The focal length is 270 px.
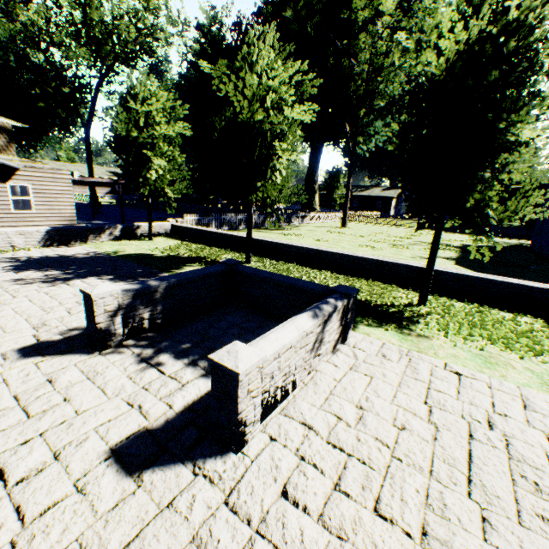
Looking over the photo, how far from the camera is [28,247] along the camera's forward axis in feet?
38.1

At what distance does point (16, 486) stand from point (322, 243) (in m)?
17.2

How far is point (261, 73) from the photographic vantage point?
9.41 metres

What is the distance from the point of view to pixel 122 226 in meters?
14.6

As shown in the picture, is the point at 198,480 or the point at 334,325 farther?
the point at 334,325

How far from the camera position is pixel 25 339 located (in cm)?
490

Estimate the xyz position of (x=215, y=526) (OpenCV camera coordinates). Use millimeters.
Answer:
(-500, 2142, 2336)

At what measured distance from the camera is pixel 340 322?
5227mm

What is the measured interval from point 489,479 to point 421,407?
104cm

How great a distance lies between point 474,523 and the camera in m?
2.48

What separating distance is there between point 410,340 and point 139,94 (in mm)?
15171

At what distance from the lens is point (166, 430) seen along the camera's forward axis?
3.24 meters

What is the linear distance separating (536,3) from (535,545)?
27.4ft

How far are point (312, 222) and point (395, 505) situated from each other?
31.4 meters

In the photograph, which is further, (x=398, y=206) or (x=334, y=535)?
(x=398, y=206)

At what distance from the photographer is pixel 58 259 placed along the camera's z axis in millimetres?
10180

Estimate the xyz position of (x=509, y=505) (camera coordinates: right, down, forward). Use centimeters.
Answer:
(228, 224, 266)

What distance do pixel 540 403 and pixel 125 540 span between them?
5.54 meters

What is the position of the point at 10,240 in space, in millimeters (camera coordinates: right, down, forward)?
(-10683, -1372, 11117)

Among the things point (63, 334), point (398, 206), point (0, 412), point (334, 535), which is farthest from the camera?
point (398, 206)

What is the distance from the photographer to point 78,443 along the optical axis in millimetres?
3006

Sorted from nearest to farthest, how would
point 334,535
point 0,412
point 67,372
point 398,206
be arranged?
point 334,535 → point 0,412 → point 67,372 → point 398,206

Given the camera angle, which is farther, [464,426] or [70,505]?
[464,426]
